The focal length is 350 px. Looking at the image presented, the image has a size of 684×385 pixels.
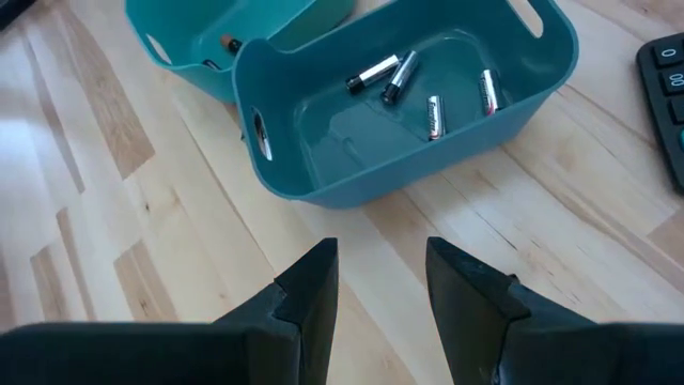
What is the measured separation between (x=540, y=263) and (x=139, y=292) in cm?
33.1

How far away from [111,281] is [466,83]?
36.6 cm

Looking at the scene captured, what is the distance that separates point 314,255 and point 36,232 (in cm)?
43.5

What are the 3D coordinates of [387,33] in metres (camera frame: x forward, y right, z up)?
(0.289, 0.035, 0.136)

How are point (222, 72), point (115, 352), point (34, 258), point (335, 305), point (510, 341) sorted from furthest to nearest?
point (34, 258)
point (222, 72)
point (335, 305)
point (510, 341)
point (115, 352)

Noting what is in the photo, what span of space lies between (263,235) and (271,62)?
5.60 inches

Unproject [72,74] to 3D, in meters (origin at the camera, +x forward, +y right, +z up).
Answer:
(0.446, -0.355, 0.159)

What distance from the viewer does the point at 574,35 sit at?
0.600ft

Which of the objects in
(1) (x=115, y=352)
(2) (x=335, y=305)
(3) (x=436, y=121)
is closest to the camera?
(1) (x=115, y=352)

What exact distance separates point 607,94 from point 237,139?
30.9 centimetres

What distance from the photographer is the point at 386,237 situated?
266 mm

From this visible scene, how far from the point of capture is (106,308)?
0.318 m

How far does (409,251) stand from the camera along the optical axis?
0.846ft

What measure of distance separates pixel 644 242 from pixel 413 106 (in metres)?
0.184

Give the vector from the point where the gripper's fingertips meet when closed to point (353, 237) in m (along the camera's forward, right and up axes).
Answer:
(0.164, -0.004, -0.014)

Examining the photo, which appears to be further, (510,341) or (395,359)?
(395,359)

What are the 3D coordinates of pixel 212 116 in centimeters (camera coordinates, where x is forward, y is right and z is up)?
(35.5, -13.7, 8.2)

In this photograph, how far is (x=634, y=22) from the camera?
0.861 feet

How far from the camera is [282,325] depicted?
5.7 cm

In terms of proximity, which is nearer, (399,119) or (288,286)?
(288,286)

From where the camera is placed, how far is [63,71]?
454mm

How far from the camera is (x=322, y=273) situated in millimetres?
80

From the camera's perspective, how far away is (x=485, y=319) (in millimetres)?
69

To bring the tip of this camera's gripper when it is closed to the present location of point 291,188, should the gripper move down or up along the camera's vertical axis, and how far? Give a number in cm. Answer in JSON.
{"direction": "up", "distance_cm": 2.4}

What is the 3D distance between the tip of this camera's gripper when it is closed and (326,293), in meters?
0.033

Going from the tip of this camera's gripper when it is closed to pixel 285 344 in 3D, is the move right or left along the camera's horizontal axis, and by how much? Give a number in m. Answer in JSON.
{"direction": "left", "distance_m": 0.019}
